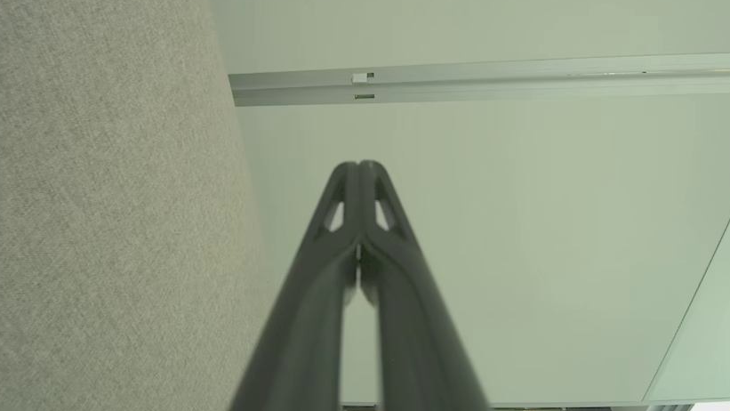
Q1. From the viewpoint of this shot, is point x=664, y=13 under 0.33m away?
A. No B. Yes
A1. A

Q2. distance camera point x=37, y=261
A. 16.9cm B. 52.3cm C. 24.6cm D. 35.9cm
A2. A

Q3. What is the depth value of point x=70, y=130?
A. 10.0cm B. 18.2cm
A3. B

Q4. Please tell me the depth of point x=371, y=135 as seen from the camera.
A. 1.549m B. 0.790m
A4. B

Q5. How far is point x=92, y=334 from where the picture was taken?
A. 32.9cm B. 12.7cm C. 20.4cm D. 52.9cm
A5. C

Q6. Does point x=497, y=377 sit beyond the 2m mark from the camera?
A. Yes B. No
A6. B

